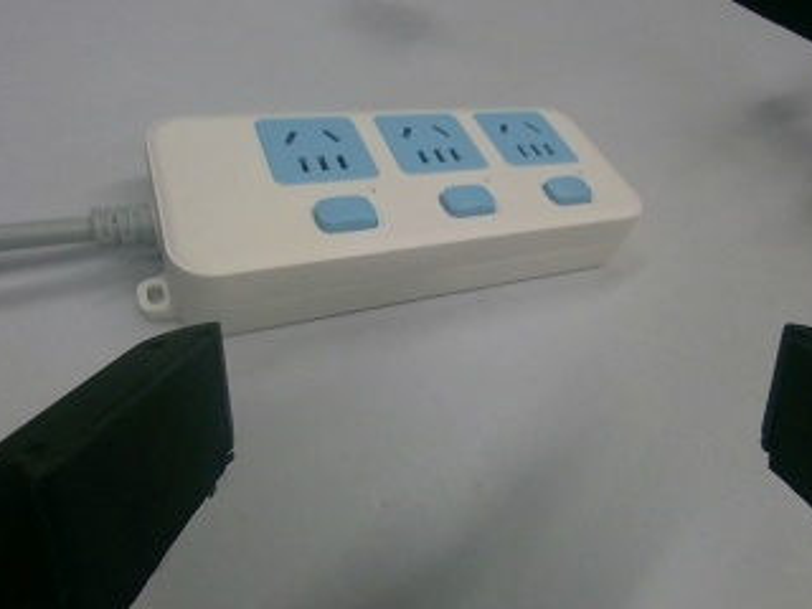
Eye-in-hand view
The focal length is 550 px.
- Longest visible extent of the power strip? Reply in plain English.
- It's about 157 millimeters long.
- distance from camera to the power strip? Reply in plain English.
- Roughly 160 millimeters.
